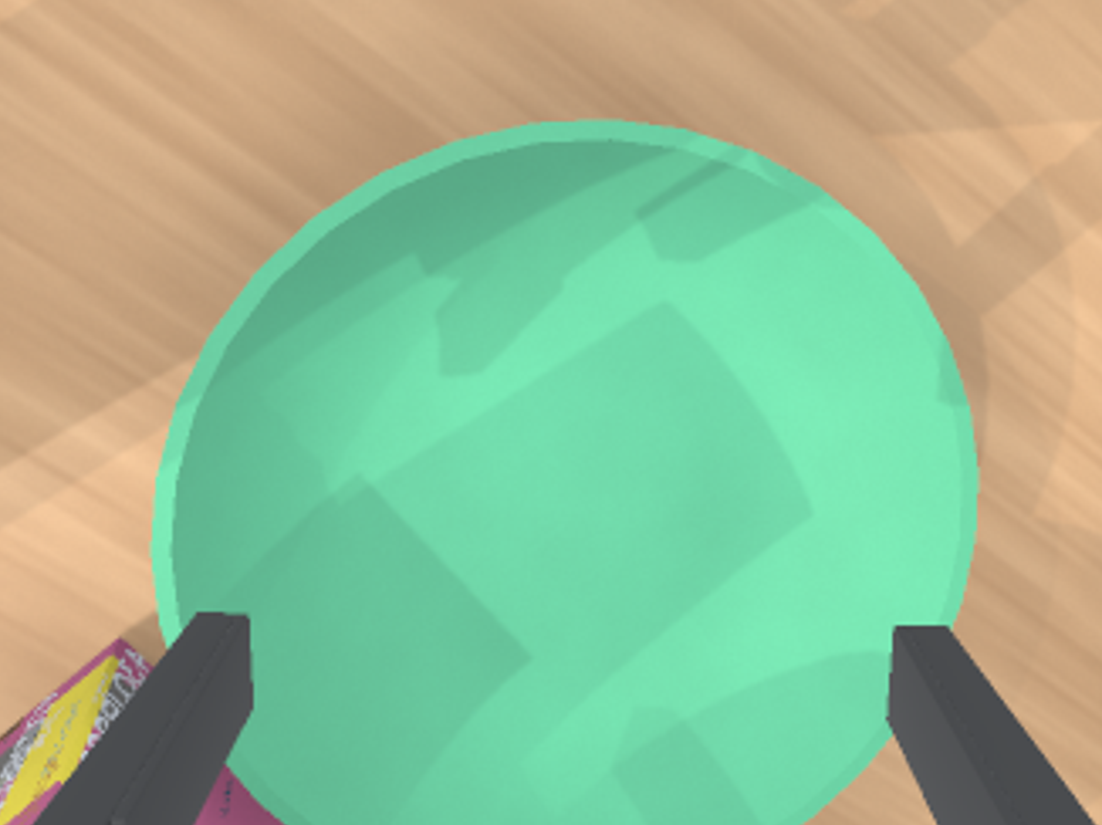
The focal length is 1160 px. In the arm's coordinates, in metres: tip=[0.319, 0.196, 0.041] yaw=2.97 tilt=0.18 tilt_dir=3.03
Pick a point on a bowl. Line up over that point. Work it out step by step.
Bowl: pixel (569, 512)
Where the gripper would land: (498, 471)
Offset right in the image ≈ 0.014 m
Offset up in the image ≈ -0.008 m
Image right, in the arm's axes = (cos(yaw), sin(yaw)) = (cos(2.97), sin(2.97)) = (-0.985, 0.171)
Image up, in the arm's axes = (-sin(yaw), cos(yaw)) = (-0.171, -0.985)
Move = offset right · image right + offset up · image up = 0.014 · (-0.985, 0.171) + (-0.008) · (-0.171, -0.985) = (-0.012, 0.010) m
New position = tip + move = (0.319, 0.196) + (-0.012, 0.010) = (0.307, 0.206) m
Length of the move = √((-0.012)² + 0.010²) = 0.016 m
Lined up before the move (within 0.02 m)? 0.016 < 0.02, so yes
